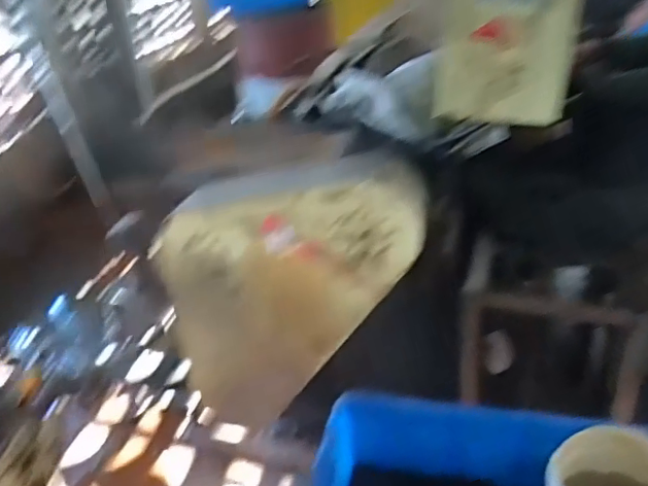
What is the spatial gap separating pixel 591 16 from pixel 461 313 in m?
1.318

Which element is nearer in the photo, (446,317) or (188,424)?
(446,317)

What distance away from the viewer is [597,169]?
1774 mm

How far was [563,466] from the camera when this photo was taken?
78.3 cm

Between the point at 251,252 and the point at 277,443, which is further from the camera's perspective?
the point at 277,443

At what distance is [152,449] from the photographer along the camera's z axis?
5.651ft

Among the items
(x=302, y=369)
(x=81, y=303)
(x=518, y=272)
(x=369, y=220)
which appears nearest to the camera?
(x=369, y=220)

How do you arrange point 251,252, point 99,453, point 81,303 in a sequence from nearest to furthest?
point 251,252, point 99,453, point 81,303

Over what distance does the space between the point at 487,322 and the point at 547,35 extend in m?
0.606

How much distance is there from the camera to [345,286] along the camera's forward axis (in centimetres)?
124.1

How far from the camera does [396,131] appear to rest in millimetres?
1309

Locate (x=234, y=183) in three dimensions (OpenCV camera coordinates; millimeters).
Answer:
(-205, -135, 1331)

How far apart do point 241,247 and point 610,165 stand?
1.125 meters

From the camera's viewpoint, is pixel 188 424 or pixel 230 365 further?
pixel 188 424

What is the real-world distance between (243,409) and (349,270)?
56.7 cm

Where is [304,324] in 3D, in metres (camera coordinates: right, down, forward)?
(-0.045, 0.187, 1.336)

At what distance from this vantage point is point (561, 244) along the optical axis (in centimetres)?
203.3

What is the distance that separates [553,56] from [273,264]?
0.660 metres

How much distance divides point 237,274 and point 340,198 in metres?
0.327

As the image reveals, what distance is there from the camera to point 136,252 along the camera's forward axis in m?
2.017

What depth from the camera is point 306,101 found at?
188.1 centimetres

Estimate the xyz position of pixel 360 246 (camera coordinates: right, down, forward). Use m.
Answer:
(0.072, 0.007, 1.173)

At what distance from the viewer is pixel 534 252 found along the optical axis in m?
2.152
